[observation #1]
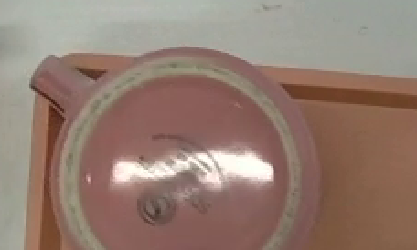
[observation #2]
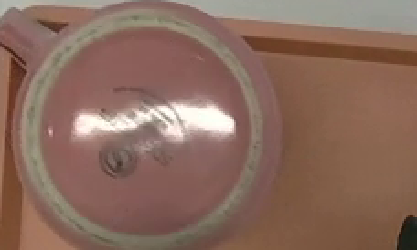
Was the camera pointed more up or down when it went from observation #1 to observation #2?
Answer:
Down.
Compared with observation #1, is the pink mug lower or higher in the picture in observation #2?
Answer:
Higher.
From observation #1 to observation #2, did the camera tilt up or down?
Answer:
Down.
